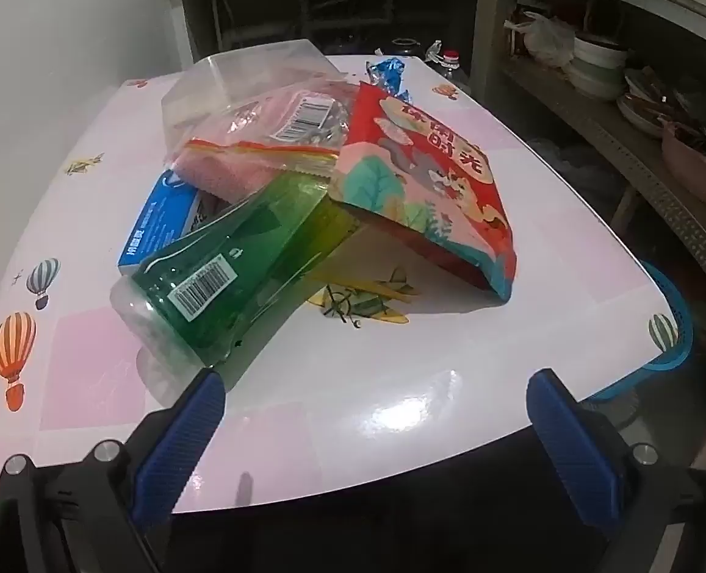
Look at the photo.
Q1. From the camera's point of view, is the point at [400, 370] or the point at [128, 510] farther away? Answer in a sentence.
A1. When the point at [128, 510] and the point at [400, 370] are compared by camera distance, the farther is the point at [400, 370].

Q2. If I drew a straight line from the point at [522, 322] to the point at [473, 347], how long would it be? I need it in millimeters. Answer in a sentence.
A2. The point at [473, 347] lies at a distance from the point at [522, 322] of about 37 millimeters.

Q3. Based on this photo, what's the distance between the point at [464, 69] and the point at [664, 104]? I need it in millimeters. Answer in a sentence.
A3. Measured point to point, the point at [464, 69] and the point at [664, 104] are 761 millimeters apart.

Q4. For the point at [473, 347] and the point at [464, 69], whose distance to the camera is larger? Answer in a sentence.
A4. When the point at [473, 347] and the point at [464, 69] are compared by camera distance, the farther is the point at [464, 69].

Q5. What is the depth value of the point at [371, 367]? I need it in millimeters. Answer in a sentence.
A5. In this image, the depth of the point at [371, 367] is roughly 191 millimeters.

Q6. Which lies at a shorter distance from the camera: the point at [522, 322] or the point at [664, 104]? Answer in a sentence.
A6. Looking at the point at [522, 322] and the point at [664, 104], what sits nearer the lens is the point at [522, 322].

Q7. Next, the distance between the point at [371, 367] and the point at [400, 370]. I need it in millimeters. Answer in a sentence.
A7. From the point at [371, 367] to the point at [400, 370] it is 15 millimeters.

